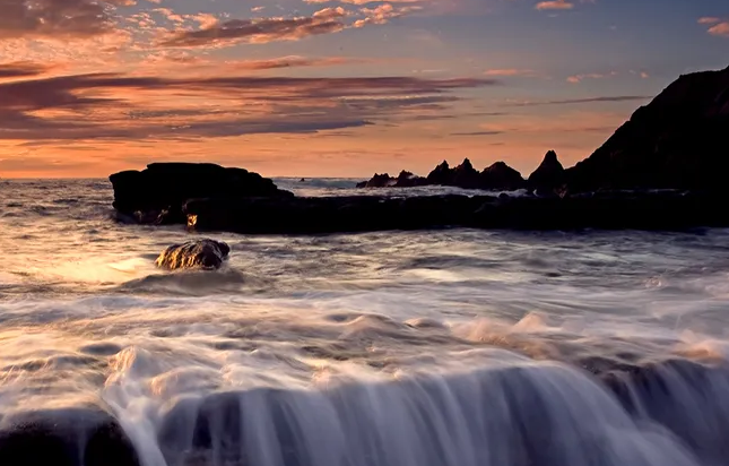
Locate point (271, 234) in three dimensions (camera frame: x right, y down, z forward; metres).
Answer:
(-2.94, 0.09, 23.21)

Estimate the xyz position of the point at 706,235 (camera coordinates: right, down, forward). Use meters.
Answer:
(9.17, 0.16, 21.71)

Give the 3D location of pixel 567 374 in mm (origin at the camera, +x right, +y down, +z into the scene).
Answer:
(1418, 1020, 5468)

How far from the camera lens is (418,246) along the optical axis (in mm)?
19196

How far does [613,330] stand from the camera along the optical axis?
8708 mm

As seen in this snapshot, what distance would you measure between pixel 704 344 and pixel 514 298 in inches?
159

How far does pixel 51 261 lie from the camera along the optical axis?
608 inches

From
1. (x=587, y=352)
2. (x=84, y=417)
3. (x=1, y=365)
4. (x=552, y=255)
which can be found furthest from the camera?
(x=552, y=255)

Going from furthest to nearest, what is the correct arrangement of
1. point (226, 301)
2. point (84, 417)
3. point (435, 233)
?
1. point (435, 233)
2. point (226, 301)
3. point (84, 417)

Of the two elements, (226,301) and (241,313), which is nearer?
(241,313)

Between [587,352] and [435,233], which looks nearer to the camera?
[587,352]

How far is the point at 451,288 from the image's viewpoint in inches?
470

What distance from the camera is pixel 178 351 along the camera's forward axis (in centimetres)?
564

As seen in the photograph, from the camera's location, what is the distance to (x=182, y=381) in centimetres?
469

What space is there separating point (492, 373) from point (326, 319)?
255 centimetres

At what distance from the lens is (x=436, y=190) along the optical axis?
57089 mm

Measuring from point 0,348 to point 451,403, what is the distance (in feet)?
10.8

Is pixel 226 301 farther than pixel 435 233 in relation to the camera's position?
No

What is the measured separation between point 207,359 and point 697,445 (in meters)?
3.50

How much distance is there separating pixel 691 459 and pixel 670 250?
1411 cm

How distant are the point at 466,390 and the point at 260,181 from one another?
28772 millimetres

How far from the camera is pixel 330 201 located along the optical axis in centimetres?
2496

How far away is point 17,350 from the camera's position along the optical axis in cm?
522
